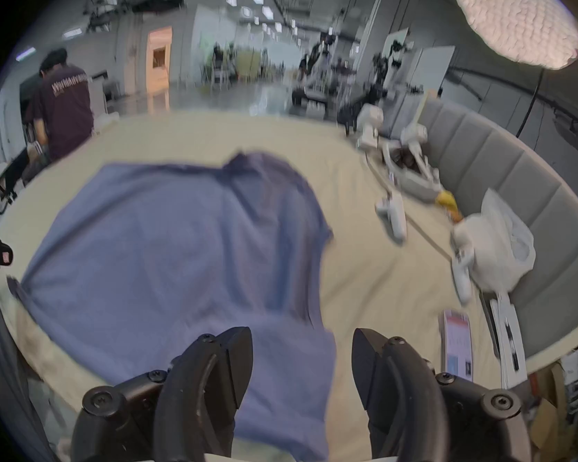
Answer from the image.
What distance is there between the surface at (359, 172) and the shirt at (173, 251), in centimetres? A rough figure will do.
About 53 cm apart.
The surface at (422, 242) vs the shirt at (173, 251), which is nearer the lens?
The shirt at (173, 251), by the look of it.
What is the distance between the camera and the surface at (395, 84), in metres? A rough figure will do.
Roughly 1.71 m.
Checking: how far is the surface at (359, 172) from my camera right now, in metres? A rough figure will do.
Estimated at 0.56 m.
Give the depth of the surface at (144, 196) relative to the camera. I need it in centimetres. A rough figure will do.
Its depth is about 35 cm.
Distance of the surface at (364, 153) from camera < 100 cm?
Yes
